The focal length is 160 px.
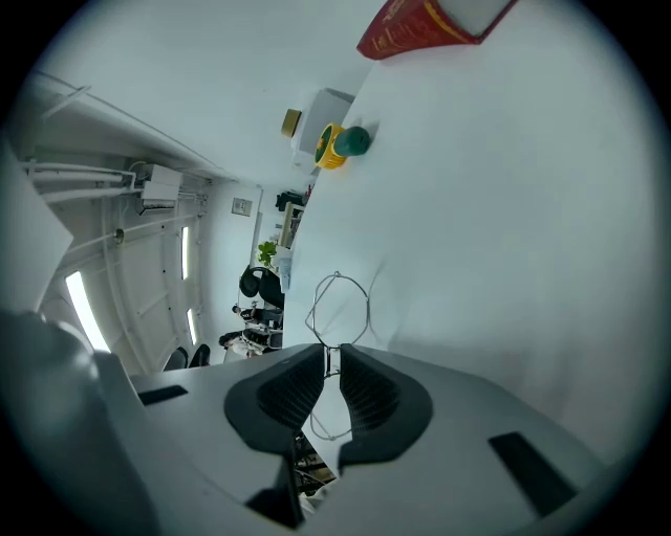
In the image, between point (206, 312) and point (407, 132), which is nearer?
point (407, 132)

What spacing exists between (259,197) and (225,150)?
3.398m

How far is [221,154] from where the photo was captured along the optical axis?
4.812 feet

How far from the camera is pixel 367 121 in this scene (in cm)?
17.3

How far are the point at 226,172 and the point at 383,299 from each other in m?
3.798

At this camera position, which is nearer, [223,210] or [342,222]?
[342,222]

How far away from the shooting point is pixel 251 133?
3.035ft

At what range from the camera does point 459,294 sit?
2.50 inches

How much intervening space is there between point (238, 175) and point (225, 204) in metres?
1.909

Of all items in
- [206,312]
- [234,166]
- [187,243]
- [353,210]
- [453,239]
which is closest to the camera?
[453,239]

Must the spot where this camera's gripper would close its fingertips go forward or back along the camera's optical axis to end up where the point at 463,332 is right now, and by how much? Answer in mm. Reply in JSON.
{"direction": "back", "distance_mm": 49}

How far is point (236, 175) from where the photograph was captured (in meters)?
2.751

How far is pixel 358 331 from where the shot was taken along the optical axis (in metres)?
0.135

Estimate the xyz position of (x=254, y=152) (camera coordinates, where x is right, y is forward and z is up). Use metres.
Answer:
(-0.805, 1.317, 1.172)

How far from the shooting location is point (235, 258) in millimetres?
4586

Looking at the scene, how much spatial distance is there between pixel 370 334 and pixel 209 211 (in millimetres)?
5692

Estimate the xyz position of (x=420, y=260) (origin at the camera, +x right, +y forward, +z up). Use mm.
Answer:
(53, 88, 4)

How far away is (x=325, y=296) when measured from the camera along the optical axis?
22.1 cm

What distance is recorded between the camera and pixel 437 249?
0.258 ft

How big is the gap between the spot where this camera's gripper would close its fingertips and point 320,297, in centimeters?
13.6

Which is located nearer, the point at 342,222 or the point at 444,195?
the point at 444,195

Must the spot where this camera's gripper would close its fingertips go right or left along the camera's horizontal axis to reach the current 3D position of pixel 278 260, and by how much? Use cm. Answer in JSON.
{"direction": "left", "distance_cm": 21.5}

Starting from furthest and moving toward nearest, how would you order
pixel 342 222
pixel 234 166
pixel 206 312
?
pixel 206 312 → pixel 234 166 → pixel 342 222

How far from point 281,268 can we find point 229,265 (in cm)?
505.1

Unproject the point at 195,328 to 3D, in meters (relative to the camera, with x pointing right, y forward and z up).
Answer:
(-4.644, 4.166, -2.085)

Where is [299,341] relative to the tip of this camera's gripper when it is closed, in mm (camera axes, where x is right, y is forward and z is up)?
(-67, 221, -113)

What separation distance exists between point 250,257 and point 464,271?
5.420m
